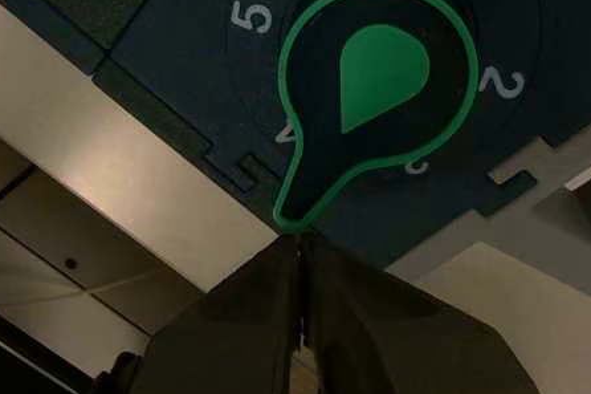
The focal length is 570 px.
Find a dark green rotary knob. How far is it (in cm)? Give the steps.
Position in the image: (383, 74)
Opposite edges: (303, 9), (396, 164)
Size in pixels = √((396 - 303)² + (164 - 9)²) = 181 px
Real size ≈ 3.9 cm
Depth = focal length × real size / size in pixels = 570 × 3.9 / 181 = 12.3 cm
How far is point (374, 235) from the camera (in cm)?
16.1
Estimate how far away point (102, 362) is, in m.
0.45
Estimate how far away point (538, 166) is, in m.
0.14
